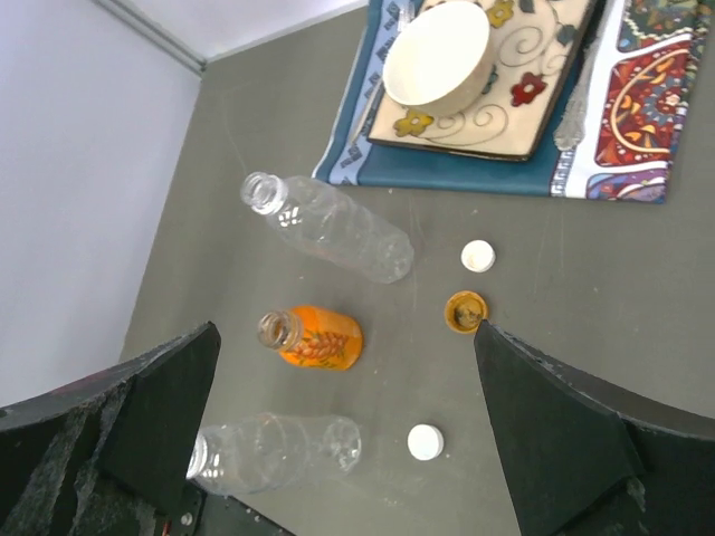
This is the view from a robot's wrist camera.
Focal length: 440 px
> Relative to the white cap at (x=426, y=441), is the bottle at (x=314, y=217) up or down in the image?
Up
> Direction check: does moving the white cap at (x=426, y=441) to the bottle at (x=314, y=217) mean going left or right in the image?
Left
